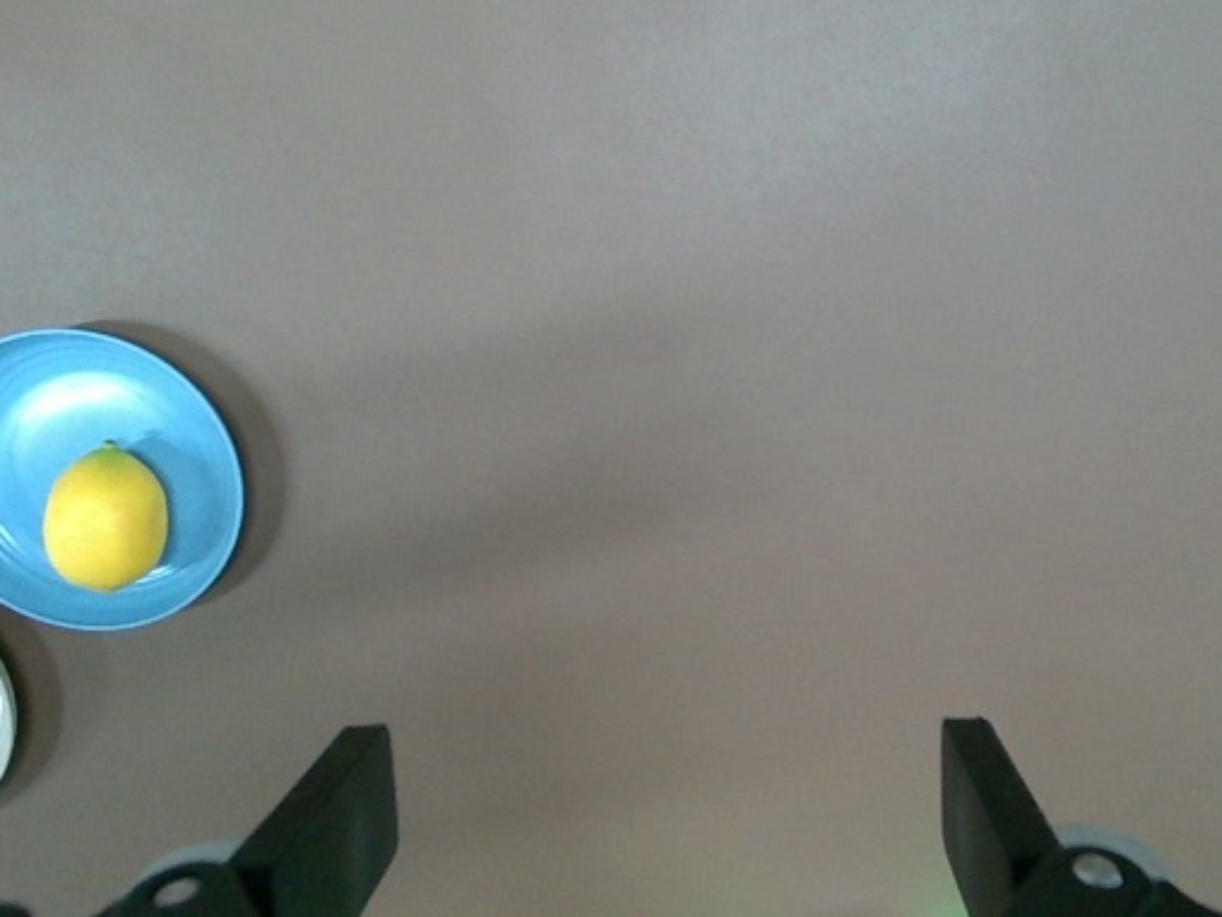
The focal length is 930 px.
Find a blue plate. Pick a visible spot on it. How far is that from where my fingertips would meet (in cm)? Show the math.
Where the fingertips would meet: at (671, 735), depth ~ 16.4 cm
Blue plate: at (44, 393), depth ~ 58.2 cm
Forward = object depth - fingertip depth = 58.2 - 16.4 = 41.8 cm
Right of the fingertips ~ -42.3 cm
Down from the fingertips ~ -6.1 cm
Total distance = sqrt(forward**2 + right**2 + down**2) = sqrt(41.8**2 + (-42.3)**2 + (-6.1)**2) = 59.8 cm
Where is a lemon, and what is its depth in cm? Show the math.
Location: (109, 518)
Opposite edges: (60, 476), (150, 566)
Span in the image = sqrt((150 - 60)**2 + (566 - 476)**2) = 127 px
Physical span ~ 7.4 cm
Distance from the camera = focal length * physical span / span in the image = 930 * 7.4 / 127 = 54.2 cm
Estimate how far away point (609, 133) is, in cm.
56.8
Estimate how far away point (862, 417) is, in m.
0.61
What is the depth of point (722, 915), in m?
0.69
